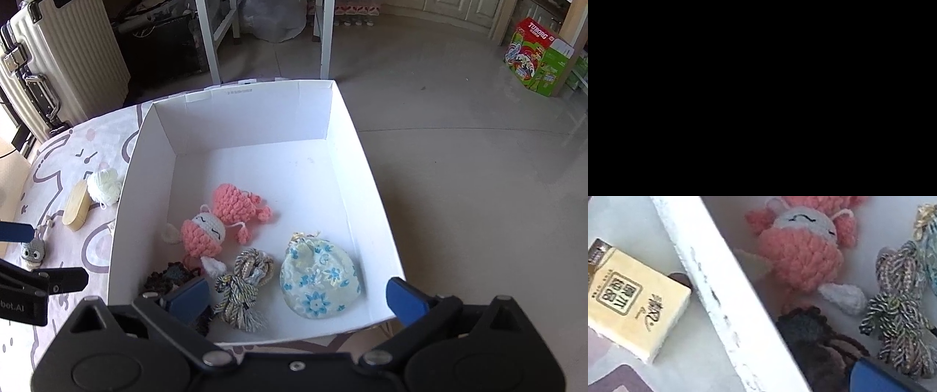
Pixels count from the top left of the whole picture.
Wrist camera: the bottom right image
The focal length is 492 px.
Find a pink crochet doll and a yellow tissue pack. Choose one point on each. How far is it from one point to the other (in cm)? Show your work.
Pink crochet doll: at (806, 223), depth ~ 29.5 cm
Yellow tissue pack: at (623, 298), depth ~ 29.9 cm
Offset across the image ~ 12.1 cm
Depth offset = 29.9 - 29.5 = 0.4 cm
Distance = sqrt(offset across the image**2 + depth offset**2) = sqrt(12.1**2 + 0.4**2) = 12.1 cm
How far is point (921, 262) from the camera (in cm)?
33.6
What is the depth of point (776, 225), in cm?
30.4
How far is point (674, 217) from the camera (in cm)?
29.5
